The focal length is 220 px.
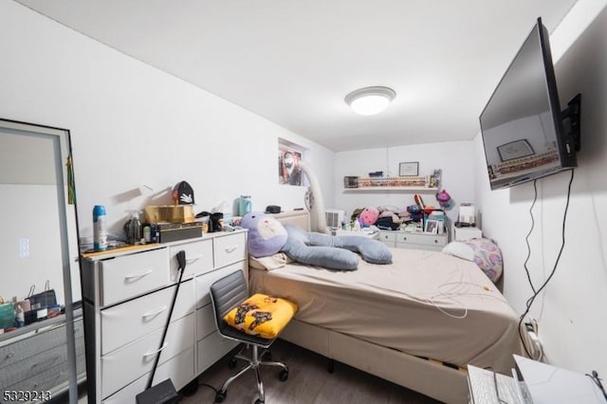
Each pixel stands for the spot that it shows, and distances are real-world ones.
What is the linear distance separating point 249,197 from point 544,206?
7.60ft

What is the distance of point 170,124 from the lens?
5.68 feet

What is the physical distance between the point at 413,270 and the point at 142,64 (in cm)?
274

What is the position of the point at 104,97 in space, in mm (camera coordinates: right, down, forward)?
(-1269, -669, 1376)

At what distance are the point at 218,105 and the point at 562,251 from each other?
2.68 metres

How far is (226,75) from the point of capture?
174 cm

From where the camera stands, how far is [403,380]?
55.0 inches

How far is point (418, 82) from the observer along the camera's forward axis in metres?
1.87

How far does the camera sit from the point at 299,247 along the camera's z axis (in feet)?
6.86

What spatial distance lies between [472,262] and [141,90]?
3.34m

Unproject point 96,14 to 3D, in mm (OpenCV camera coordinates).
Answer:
(-1111, -1004, 1155)

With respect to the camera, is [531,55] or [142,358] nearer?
[531,55]

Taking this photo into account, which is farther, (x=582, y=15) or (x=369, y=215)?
(x=369, y=215)

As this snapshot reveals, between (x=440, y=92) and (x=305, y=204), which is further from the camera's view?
(x=305, y=204)

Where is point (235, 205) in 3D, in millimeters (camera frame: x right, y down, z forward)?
(-725, 36, 2305)

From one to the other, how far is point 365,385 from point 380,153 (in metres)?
3.90

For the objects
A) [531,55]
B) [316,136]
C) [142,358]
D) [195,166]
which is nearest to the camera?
[531,55]

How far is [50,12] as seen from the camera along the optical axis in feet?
3.72

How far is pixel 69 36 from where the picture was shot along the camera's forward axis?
4.07ft

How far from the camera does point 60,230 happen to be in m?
1.15

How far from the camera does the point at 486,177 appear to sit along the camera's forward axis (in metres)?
2.92

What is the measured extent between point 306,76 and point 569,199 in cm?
177

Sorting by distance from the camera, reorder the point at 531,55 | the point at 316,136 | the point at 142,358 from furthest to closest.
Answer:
the point at 316,136 → the point at 142,358 → the point at 531,55
